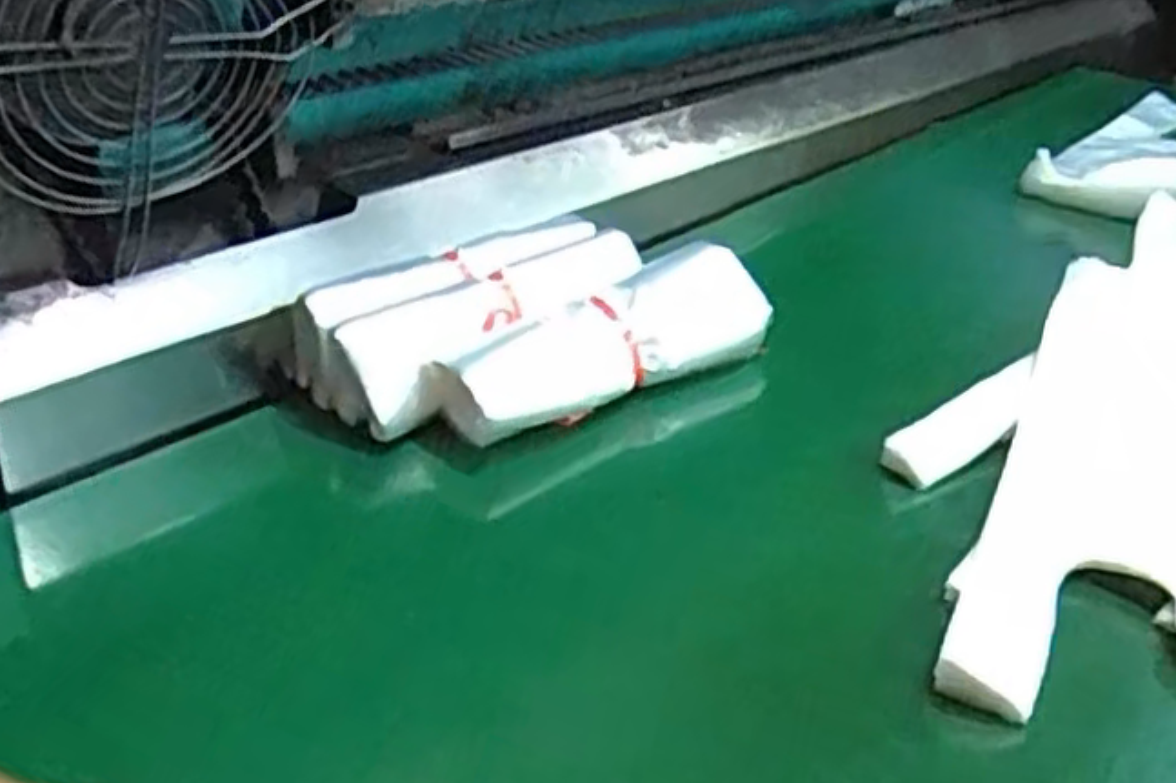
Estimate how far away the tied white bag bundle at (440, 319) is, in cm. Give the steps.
Endpoints: (294, 365), (641, 266)
True span ≈ 21.3 cm
Apparent span = sqrt((641 - 294)^2 + (365 - 266)^2) = 361 px
Focal length ≈ 1170 px
Distance = focal length * true span / apparent span = 1170 * 21.3 / 361 = 69.0 cm
